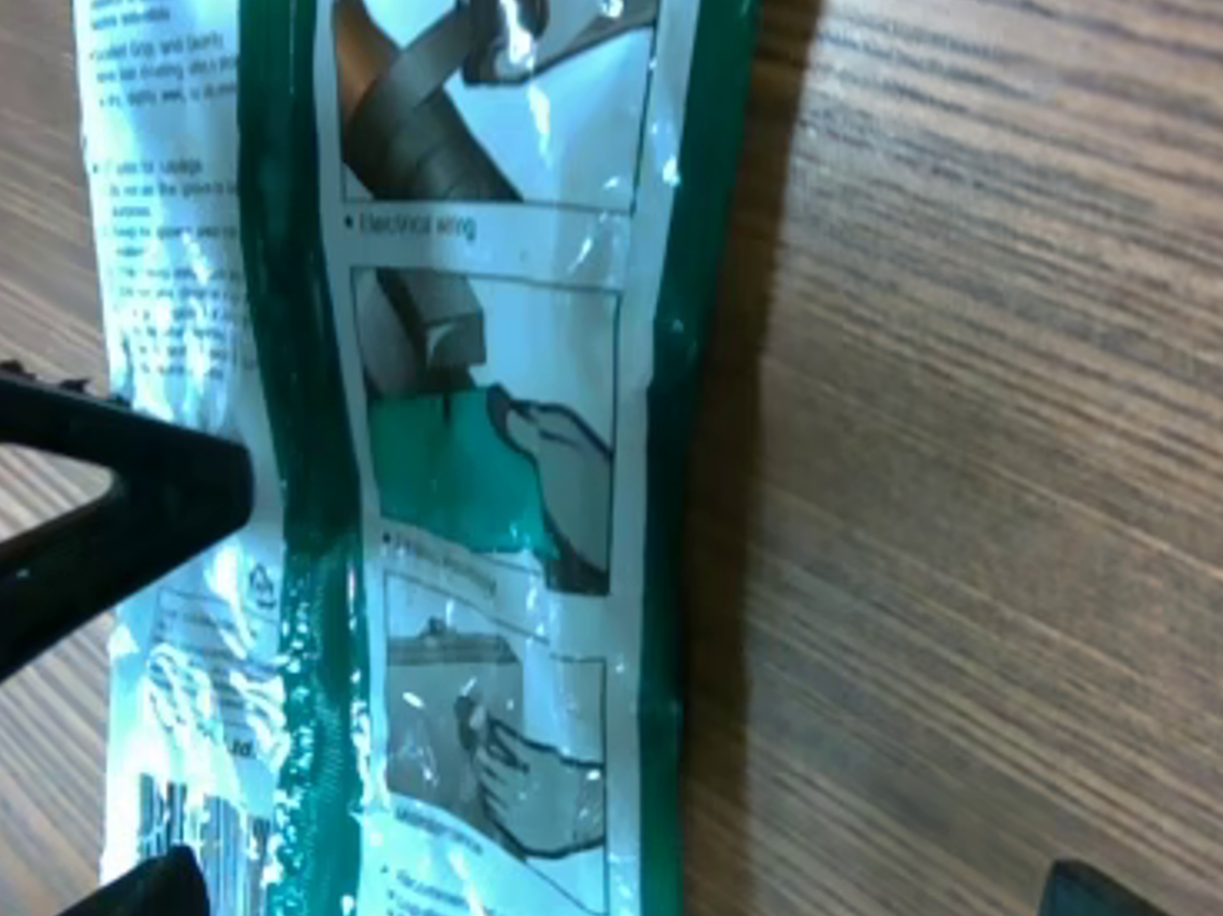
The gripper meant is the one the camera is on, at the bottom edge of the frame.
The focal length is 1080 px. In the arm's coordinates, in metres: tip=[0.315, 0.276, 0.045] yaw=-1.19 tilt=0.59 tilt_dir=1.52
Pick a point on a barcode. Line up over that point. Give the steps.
Barcode: pixel (224, 851)
Going straight down, the gripper lands at: (845, 709)
Offset right in the image ≈ -0.118 m
Offset up in the image ≈ -0.051 m
Image right, in the arm's axes = (cos(yaw), sin(yaw)) = (cos(-1.19), sin(-1.19)) = (0.372, -0.928)
Image up, in the arm's axes = (-sin(yaw), cos(yaw)) = (0.928, 0.372)
Move = offset right × image right + offset up × image up = -0.118 × (0.372, -0.928) + (-0.051) × (0.928, 0.372) = (-0.091, 0.091) m
Target = tip + move = (0.315, 0.276) + (-0.091, 0.091) = (0.224, 0.367) m
Distance to move = √((-0.091)² + 0.091²) = 0.129 m
Lined up before the move (within 0.02 m)? 0.129 ≥ 0.02, so no
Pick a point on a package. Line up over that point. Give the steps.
Package: pixel (411, 104)
Going straight down, the gripper lands at: (845, 709)
Offset right in the image ≈ -0.060 m
Offset up in the image ≈ 0.079 m
Image right, in the arm's axes = (cos(yaw), sin(yaw)) = (cos(-1.19), sin(-1.19)) = (0.372, -0.928)
Image up, in the arm's axes = (-sin(yaw), cos(yaw)) = (0.928, 0.372)
Move = offset right × image right + offset up × image up = -0.060 × (0.372, -0.928) + 0.079 × (0.928, 0.372) = (0.051, 0.085) m
Target = tip + move = (0.315, 0.276) + (0.051, 0.085) = (0.366, 0.361) m
Distance to move = √(0.051² + 0.085²) = 0.099 m
Lined up before the move (within 0.02 m)? 0.099 ≥ 0.02, so no
